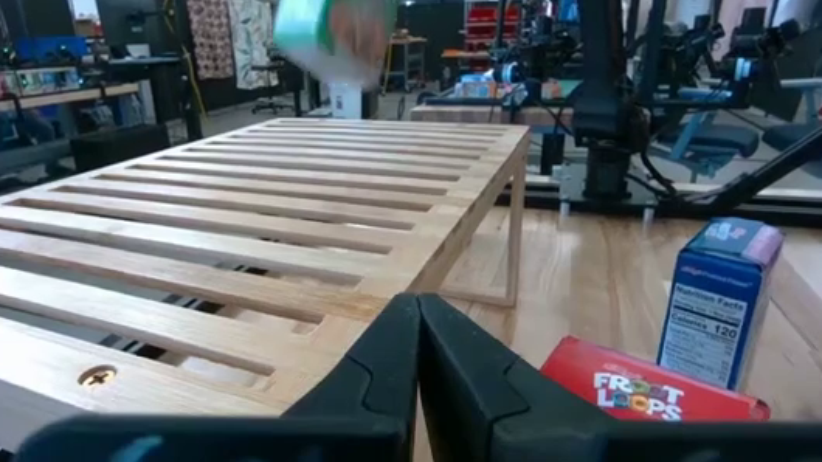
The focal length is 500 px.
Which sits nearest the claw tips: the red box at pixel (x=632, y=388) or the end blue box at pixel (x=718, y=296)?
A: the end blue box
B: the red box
B: the red box
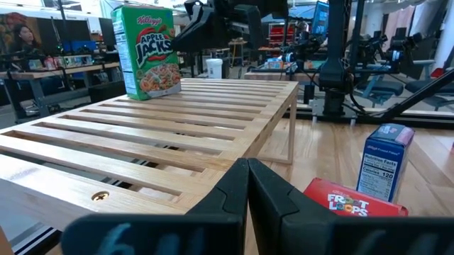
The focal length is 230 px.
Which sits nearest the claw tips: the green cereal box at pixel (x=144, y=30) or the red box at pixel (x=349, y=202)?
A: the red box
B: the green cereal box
A: the red box
